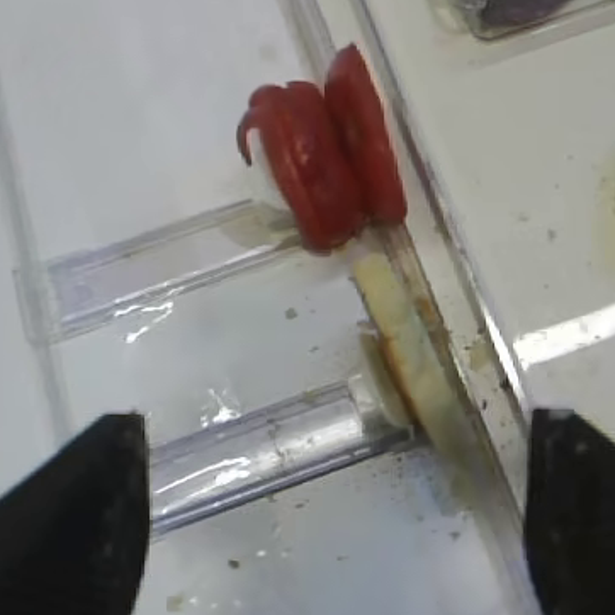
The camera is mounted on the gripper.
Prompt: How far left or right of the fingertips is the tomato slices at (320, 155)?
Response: 0.4 cm left

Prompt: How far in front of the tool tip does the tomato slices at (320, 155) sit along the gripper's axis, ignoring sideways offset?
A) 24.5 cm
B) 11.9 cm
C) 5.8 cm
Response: A) 24.5 cm

